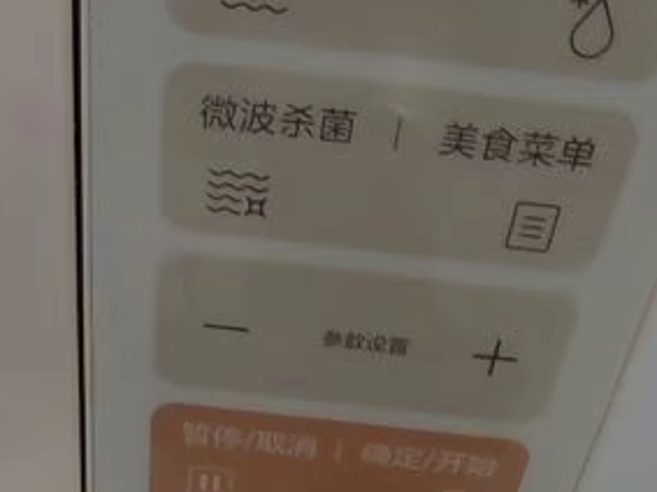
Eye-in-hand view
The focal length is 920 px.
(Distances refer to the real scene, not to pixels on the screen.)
Query: Find the distance between pixel (395,416) and pixel (172,52).
Result: Close to 62mm.
Query: How much distance lies between pixel (581,61) and pixel (388,82), point to point?
Result: Just about 23mm.
Query: How much is the distance from pixel (509,237) to pixel (258,244)?
Result: About 33mm.
Query: Depth to pixel (453,124), please.
Result: It's roughly 115mm from the lens.
Query: Next: pixel (581,61) or pixel (395,416), which is closer to the camera?
Result: That's pixel (581,61).
Query: How far into the scene is pixel (509,237), counting from the camera?
Result: Around 123mm.
Query: Less than 52mm from the camera: is that where pixel (388,82) is?
Result: Nope.
